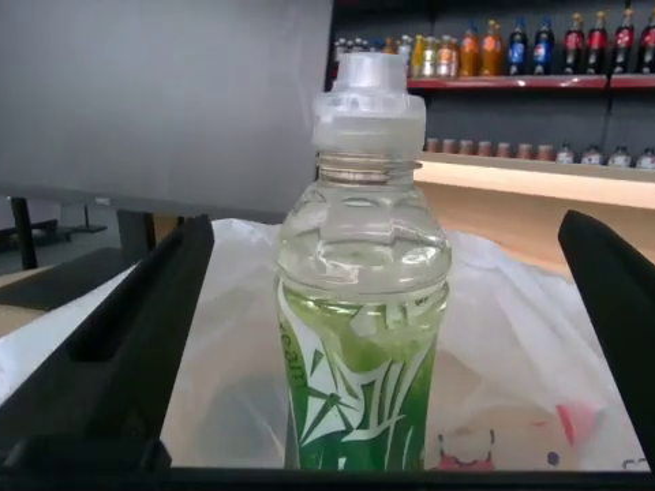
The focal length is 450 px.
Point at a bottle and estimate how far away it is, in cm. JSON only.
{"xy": [360, 291], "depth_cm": 14.8}
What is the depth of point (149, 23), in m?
0.48
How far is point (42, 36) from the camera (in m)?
0.51
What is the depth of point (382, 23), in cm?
212.7
